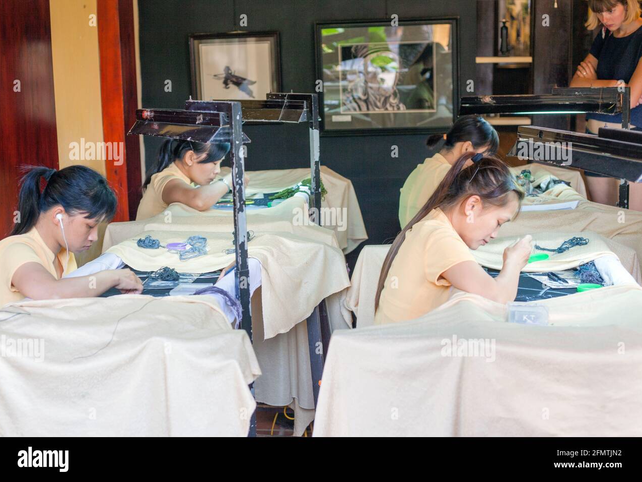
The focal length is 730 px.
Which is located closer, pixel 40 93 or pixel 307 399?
pixel 307 399

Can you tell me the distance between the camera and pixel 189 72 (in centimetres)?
574

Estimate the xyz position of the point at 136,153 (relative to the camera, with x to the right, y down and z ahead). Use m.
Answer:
(-1.37, -0.65, 5.41)

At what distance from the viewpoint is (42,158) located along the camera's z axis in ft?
12.8

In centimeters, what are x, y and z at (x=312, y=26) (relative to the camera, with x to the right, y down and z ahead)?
(-7, -165, 566)

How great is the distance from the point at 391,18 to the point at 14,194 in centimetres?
327

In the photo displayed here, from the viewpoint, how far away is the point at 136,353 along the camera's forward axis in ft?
4.98

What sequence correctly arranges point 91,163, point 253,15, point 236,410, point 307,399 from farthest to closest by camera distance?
point 253,15
point 91,163
point 307,399
point 236,410

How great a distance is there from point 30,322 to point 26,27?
101 inches

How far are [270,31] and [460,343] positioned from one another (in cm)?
461

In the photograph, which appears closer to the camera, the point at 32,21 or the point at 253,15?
the point at 32,21

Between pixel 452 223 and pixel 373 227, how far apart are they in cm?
354

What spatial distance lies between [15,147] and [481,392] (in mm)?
2844

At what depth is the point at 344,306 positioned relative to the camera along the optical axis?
291cm

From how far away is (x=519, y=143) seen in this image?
229 centimetres

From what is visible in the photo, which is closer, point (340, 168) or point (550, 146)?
point (550, 146)

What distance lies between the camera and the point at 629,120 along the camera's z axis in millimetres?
3227

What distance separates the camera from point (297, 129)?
5824 millimetres

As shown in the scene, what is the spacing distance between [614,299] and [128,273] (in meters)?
1.30

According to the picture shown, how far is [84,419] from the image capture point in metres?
1.53

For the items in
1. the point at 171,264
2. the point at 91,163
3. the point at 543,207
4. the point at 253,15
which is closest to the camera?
the point at 171,264

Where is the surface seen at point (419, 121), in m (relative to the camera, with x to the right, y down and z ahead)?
(0.77, -0.93, 5.72)

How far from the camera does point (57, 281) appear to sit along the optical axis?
1.92 meters
